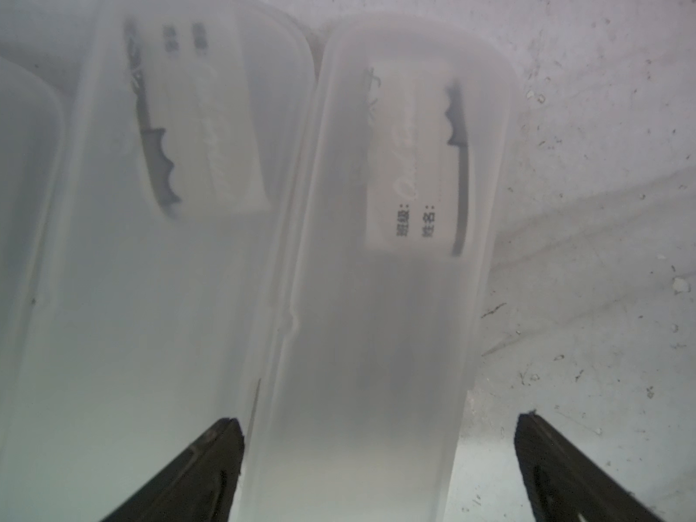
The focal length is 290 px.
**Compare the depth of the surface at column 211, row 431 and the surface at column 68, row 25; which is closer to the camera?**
the surface at column 211, row 431

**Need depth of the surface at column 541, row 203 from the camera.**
11.6 cm

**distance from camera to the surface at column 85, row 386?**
11.7 cm

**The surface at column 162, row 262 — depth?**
11.5 cm

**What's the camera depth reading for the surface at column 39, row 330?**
11.6 cm

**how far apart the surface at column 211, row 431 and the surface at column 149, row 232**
7.2 cm

